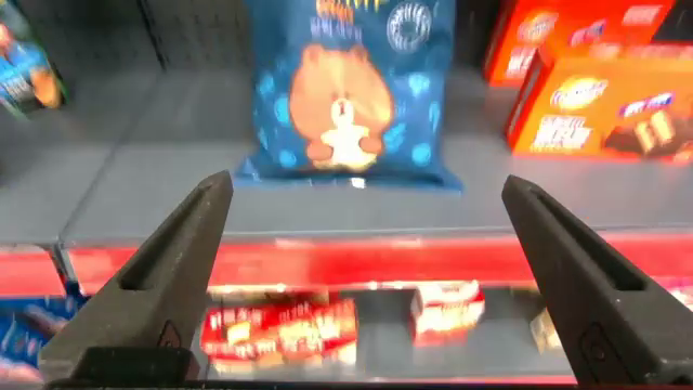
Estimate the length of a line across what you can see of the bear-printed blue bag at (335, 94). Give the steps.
Actual size ≈ 15.4 cm
Edge pixels: (253, 94), (443, 94)
Size in the image = 443 − 253 = 190 px
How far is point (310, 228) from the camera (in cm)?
28.9
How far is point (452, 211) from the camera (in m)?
0.299
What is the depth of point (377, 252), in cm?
28.5
